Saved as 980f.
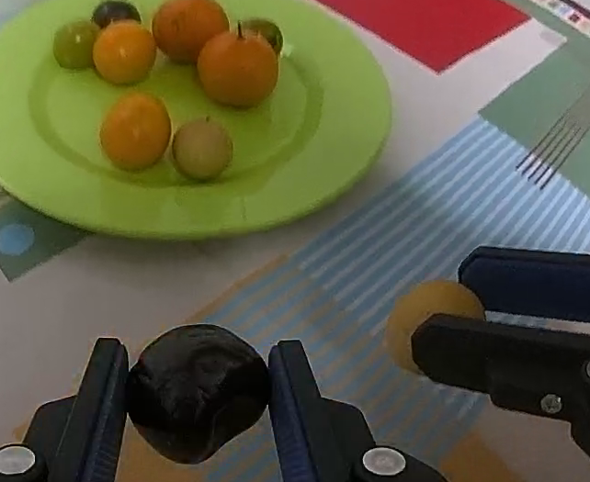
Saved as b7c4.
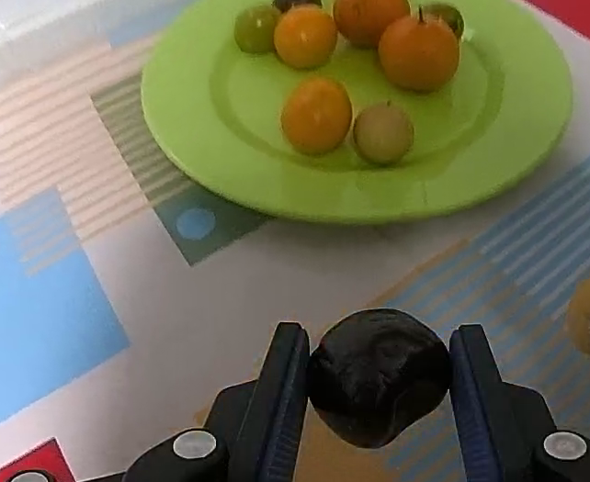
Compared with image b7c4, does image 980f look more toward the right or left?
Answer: Right.
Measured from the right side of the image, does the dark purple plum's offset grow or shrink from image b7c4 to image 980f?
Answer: Grow.
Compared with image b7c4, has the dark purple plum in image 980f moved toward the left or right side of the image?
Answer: Left.
